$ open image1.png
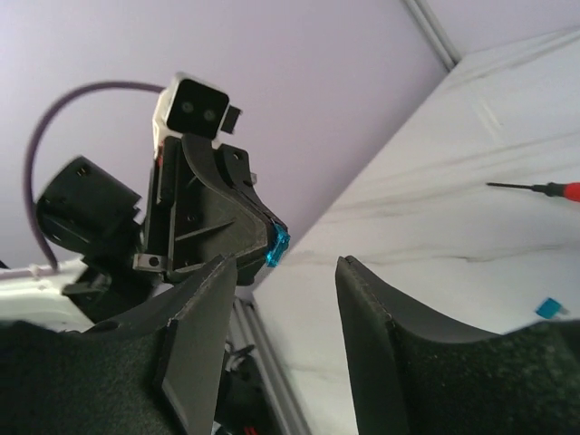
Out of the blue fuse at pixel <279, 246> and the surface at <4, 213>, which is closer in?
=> The blue fuse at pixel <279, 246> sits closer.
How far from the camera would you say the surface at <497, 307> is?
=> It's 35.7 cm away.
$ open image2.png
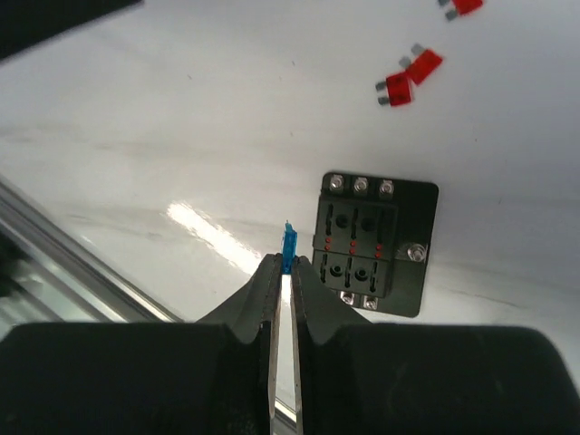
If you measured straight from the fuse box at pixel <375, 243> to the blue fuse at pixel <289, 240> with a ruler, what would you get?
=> It's about 7.8 cm.
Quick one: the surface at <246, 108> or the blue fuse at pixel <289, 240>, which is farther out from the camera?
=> The surface at <246, 108> is further.
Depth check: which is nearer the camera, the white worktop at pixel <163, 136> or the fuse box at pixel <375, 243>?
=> I'd say the fuse box.
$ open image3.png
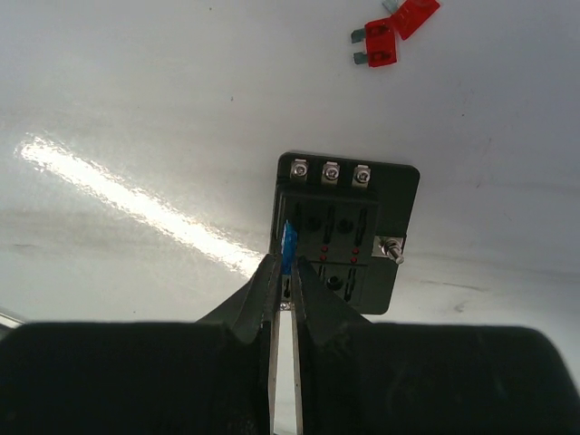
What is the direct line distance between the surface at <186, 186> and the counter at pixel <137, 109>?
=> About 4.1 cm apart.
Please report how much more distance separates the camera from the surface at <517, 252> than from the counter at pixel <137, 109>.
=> About 4.2 cm.
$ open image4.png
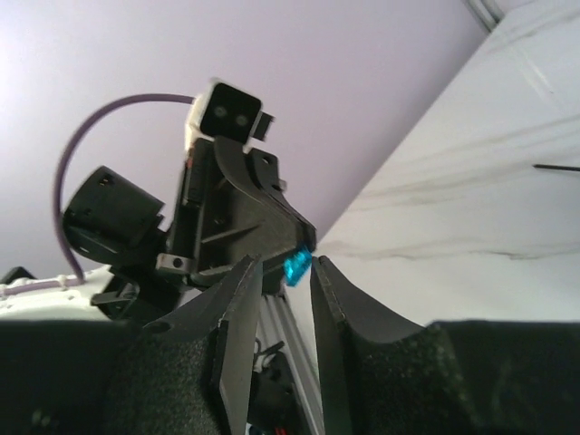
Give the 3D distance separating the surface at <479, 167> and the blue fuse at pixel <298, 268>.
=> 43.2 cm or so.
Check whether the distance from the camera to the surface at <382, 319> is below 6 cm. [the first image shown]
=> no
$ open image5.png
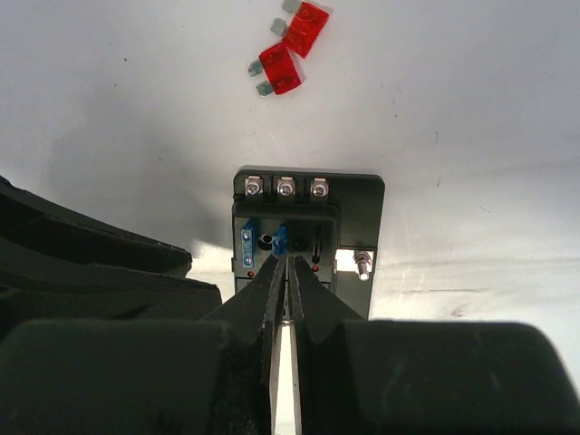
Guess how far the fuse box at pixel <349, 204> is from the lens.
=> I'd say 16.6 cm.
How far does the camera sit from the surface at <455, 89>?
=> 15.1 cm or so.
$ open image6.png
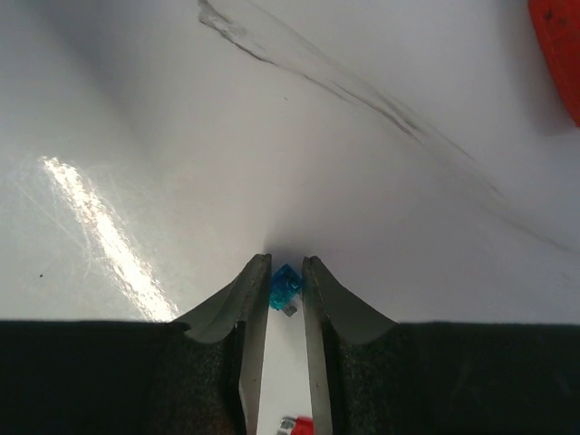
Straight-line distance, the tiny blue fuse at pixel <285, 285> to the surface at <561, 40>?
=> Roughly 13.5 cm.
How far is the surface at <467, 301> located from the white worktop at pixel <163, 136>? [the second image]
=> Close to 23.2 cm.
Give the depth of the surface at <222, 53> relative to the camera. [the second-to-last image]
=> Looks like 15.1 cm.
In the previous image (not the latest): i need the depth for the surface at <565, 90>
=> It's roughly 14.8 cm from the lens.
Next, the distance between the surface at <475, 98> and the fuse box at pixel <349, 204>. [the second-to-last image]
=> 7.0 cm or so.
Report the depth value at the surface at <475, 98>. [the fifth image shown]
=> Roughly 15.2 cm.
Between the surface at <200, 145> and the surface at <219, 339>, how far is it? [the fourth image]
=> approx 19.8 cm
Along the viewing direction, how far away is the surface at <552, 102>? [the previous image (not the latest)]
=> Looks like 15.0 cm.
